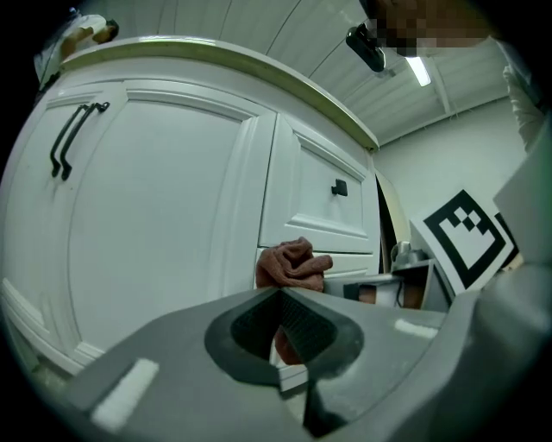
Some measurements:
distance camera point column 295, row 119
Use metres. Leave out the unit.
0.21
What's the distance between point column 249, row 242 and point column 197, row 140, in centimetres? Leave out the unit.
14
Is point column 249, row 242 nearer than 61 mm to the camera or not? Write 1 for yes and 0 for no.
0
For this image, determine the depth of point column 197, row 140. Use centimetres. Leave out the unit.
13
